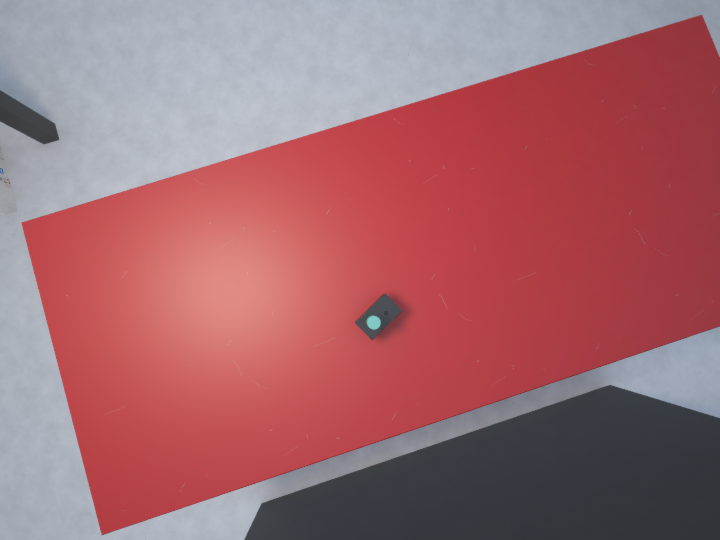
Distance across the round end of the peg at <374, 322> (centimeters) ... 1.9
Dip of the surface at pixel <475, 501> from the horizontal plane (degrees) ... 90
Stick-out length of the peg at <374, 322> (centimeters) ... 4.4
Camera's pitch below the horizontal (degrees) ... 85
